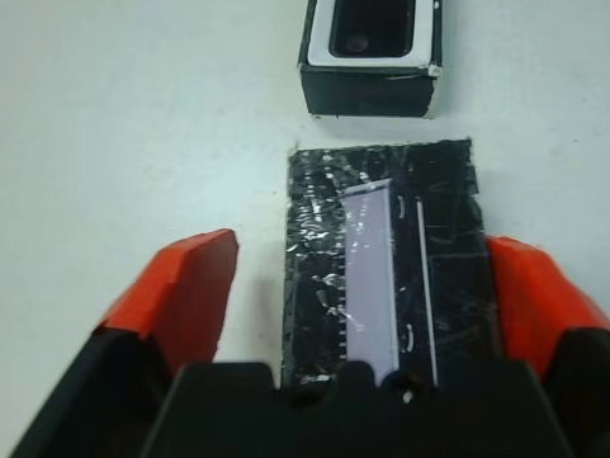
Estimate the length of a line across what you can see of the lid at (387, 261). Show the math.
Actual size ≈ 5.7 cm
Opposite edges: (285, 261), (487, 261)
Apparent size = 487 - 285 = 202 px
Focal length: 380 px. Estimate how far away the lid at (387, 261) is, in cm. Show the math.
Depth = focal length × actual size / apparent size = 380 × 5.7 / 202 = 10.7 cm
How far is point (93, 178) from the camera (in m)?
0.172
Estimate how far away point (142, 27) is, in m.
0.199
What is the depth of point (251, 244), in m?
0.150
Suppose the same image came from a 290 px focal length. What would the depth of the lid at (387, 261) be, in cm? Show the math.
Depth = focal length × actual size / apparent size = 290 × 5.7 / 202 = 8.2 cm
